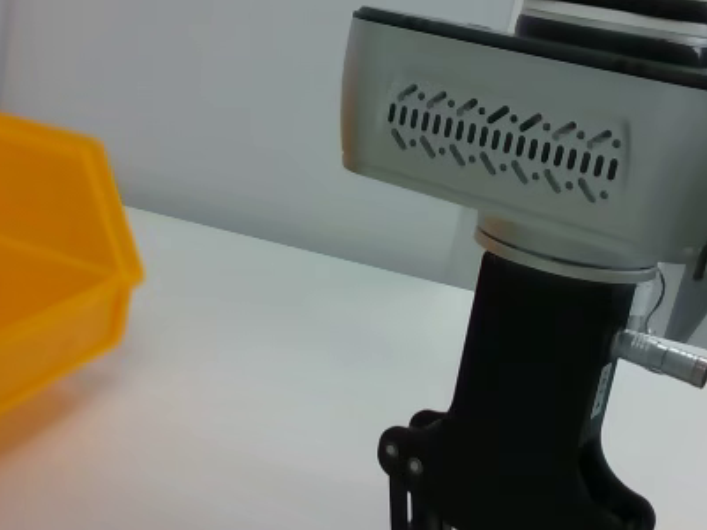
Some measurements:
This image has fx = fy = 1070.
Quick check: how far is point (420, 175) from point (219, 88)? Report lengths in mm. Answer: Roughly 613 millimetres.
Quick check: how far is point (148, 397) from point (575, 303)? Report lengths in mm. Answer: Roughly 307 millimetres.
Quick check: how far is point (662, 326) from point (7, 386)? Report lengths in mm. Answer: Roughly 1880 millimetres.
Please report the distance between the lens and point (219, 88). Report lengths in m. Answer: Around 0.866 metres.
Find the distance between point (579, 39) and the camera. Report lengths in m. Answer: 0.272 metres from the camera.
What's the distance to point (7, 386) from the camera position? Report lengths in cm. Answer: 43.8 centimetres.
